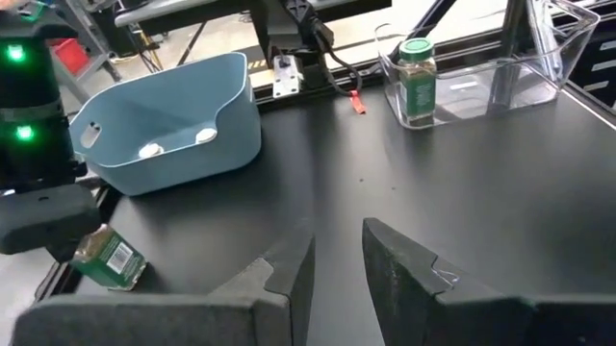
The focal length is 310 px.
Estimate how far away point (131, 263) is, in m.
0.372
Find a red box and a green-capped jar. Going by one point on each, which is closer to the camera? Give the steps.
Red box: at (69, 51), depth ≈ 263.2 cm
Green-capped jar: at (418, 63), depth ≈ 41.3 cm
Depths: 41.3 < 263.2
Closer: green-capped jar
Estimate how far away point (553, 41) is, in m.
0.468
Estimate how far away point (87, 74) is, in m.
2.714
